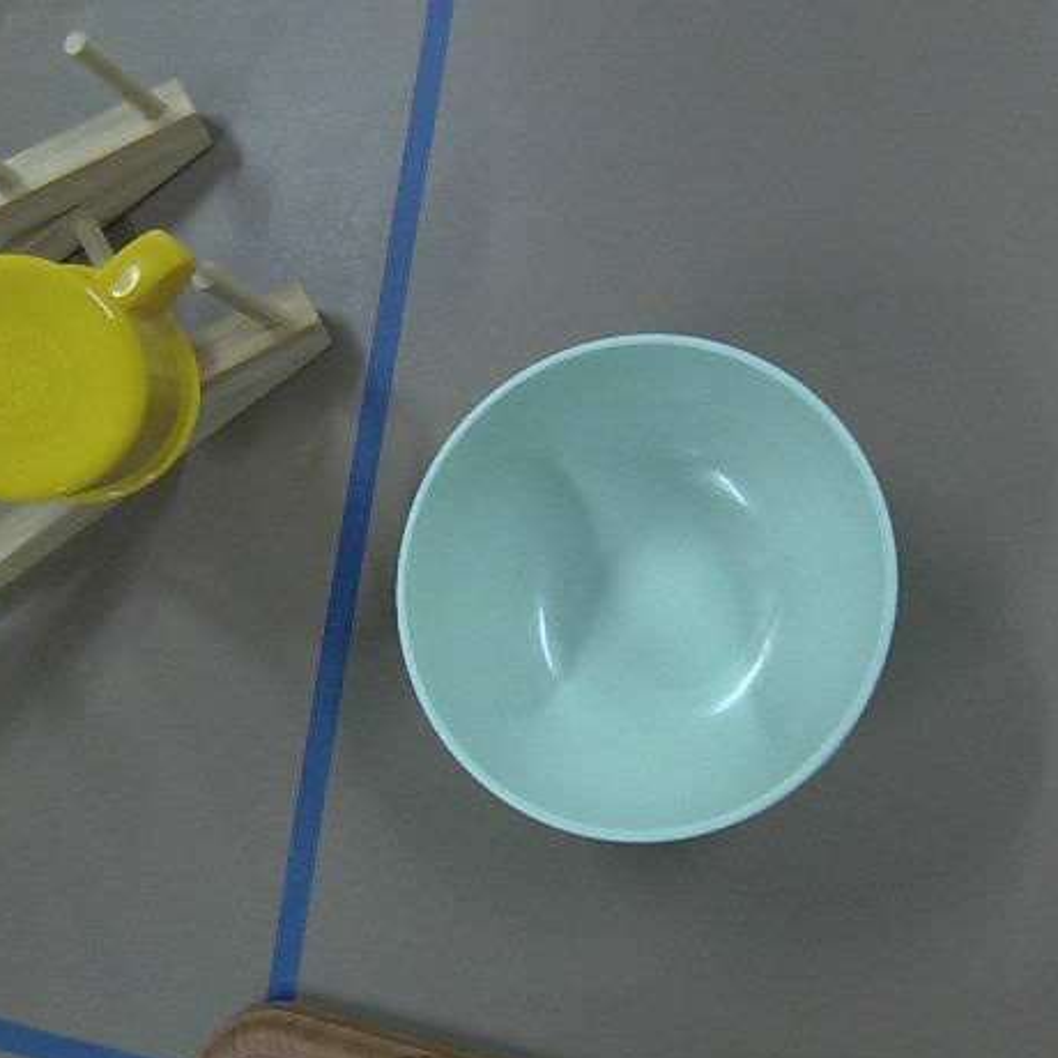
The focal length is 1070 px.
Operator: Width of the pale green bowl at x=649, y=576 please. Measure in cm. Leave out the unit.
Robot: 13.4
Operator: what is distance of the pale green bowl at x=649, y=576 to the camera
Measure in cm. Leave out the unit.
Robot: 33.5
